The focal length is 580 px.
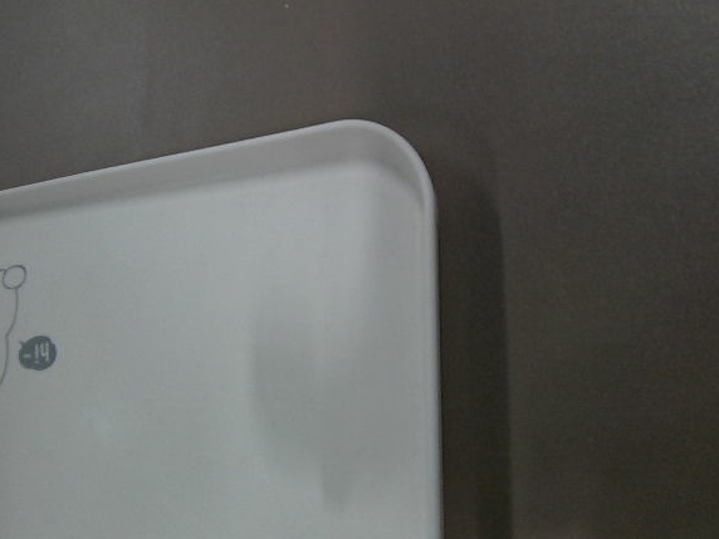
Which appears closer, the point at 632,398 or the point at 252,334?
the point at 632,398

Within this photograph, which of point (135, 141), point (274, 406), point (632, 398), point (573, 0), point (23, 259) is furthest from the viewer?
point (23, 259)

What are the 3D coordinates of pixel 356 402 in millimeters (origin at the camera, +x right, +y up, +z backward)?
(-1, -44, -195)

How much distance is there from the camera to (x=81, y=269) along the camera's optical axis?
10.63 inches

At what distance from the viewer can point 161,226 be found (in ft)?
0.82

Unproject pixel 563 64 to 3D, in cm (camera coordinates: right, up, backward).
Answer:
(6.3, 6.3, -18.0)

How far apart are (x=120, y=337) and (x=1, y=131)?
159mm

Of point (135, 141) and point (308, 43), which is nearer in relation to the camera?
point (308, 43)

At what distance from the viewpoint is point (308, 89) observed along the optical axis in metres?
0.22

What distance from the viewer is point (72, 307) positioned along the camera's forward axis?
26.9 cm

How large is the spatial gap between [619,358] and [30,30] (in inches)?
13.40

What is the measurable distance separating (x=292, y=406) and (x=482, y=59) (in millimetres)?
135

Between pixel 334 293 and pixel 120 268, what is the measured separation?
112 millimetres

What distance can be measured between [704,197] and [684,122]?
0.073 feet

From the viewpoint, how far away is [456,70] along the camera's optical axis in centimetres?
19.6

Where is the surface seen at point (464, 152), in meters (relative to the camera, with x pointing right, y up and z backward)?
(0.034, 0.038, -0.190)

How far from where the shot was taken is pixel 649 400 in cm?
15.8

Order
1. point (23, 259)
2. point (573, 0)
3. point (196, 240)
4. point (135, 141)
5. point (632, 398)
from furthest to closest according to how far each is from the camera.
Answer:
point (23, 259), point (135, 141), point (196, 240), point (573, 0), point (632, 398)

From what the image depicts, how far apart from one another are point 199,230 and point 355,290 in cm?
7.9

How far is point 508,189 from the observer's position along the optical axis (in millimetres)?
182

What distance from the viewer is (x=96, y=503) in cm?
24.4

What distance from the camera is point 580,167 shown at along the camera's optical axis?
0.17 m

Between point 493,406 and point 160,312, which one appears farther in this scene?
point 160,312
